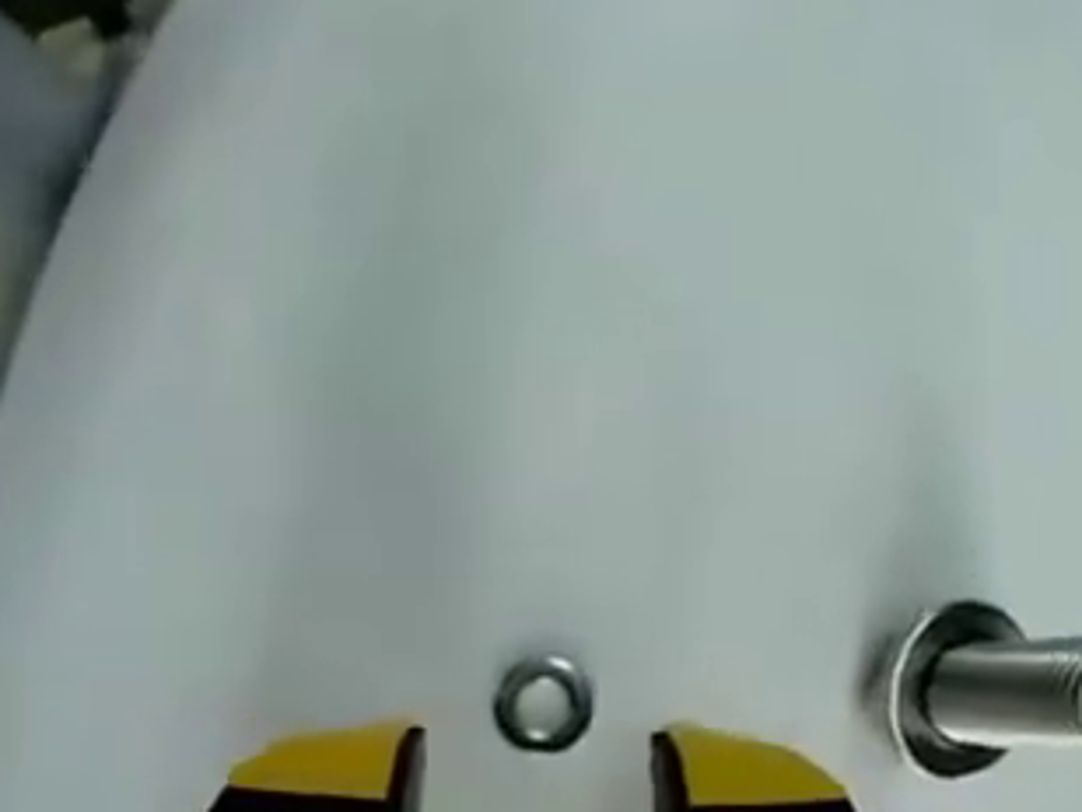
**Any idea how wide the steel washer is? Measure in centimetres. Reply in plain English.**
Roughly 1.8 cm.

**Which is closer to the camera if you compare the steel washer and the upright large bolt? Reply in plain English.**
The upright large bolt, I think.

